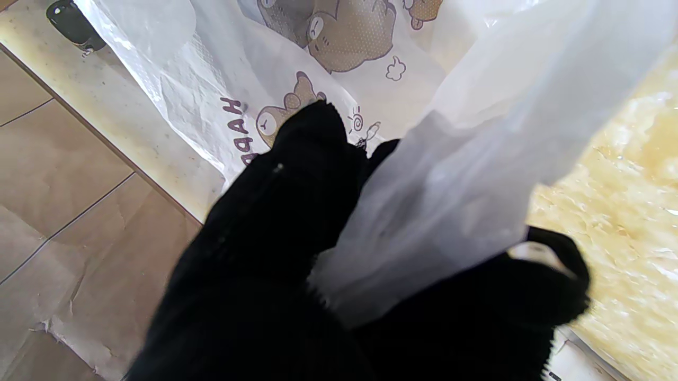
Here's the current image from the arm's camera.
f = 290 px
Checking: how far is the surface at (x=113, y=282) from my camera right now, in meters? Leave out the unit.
0.437
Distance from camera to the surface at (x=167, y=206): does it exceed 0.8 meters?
Nope.
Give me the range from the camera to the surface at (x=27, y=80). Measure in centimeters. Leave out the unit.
52.2
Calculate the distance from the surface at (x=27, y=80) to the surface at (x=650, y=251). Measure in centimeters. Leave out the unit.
95.5
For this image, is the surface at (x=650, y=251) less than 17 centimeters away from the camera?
Nope.
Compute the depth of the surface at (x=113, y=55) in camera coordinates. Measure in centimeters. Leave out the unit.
57.2
